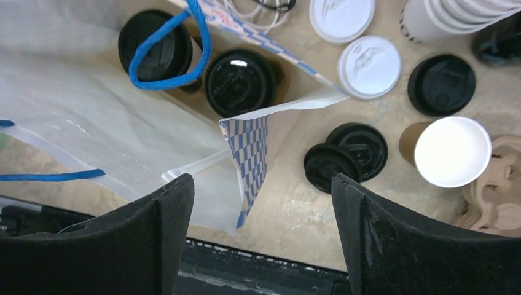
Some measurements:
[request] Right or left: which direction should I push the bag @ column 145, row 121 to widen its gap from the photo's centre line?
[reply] Left.
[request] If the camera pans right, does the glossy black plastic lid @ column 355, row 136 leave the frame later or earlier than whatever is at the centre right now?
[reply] Later.
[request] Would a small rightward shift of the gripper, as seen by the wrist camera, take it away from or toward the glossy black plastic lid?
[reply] Toward.
